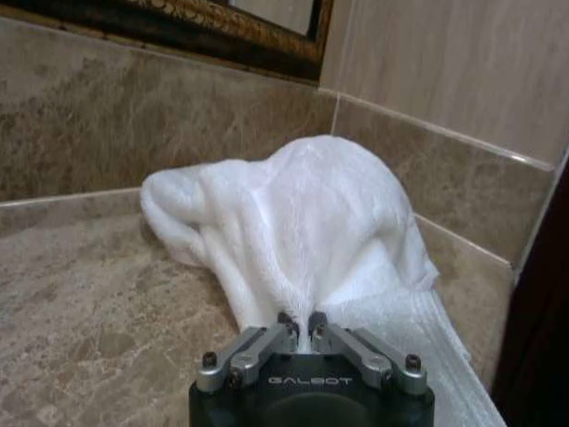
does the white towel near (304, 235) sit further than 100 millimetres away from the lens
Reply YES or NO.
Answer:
YES
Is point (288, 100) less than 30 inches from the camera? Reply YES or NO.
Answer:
YES
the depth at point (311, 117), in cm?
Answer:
Approx. 56.1 centimetres
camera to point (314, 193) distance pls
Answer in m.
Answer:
Approx. 0.234 metres
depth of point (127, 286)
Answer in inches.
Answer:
Approx. 8.6 inches
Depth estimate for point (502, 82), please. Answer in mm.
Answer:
Approx. 455 millimetres
